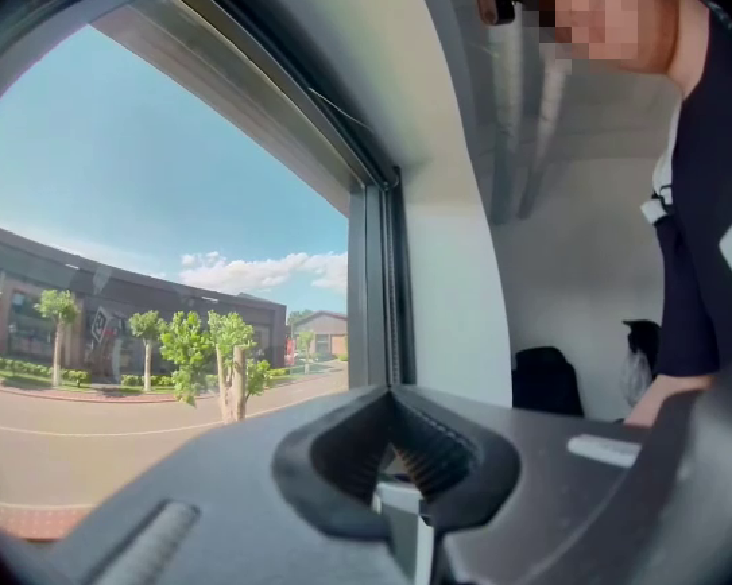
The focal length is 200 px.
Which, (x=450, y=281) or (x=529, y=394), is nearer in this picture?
(x=450, y=281)

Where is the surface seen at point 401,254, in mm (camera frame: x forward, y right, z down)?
(588, 103, -114)

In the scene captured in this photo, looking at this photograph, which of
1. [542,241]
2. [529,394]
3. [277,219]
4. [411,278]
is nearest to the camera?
[277,219]

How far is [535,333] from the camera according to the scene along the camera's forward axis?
3.244 ft

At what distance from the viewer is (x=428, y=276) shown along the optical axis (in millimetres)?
556

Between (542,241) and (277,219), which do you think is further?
(542,241)

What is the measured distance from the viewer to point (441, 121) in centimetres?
46.3

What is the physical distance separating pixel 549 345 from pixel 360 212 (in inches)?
50.42

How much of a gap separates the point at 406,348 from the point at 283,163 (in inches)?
23.01

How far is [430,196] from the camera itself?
59.5 centimetres

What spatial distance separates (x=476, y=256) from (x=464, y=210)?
0.487ft

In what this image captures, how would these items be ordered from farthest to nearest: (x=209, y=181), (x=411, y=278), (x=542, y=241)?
(x=542, y=241) > (x=411, y=278) > (x=209, y=181)

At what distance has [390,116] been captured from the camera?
46.5 centimetres

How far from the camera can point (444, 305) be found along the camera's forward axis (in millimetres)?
519

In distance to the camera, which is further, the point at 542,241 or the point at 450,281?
the point at 542,241

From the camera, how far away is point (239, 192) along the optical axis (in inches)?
14.88

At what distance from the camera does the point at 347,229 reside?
0.655m

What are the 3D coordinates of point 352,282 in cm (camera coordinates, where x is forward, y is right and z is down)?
(61.3, -4.1, -3.0)

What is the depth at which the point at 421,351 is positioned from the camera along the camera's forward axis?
0.527 metres

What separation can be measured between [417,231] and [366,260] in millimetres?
184

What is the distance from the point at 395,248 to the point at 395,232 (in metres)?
0.055

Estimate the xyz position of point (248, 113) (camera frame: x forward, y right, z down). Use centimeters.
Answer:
(34.3, -27.8, -40.5)

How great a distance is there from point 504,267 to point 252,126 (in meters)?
1.450
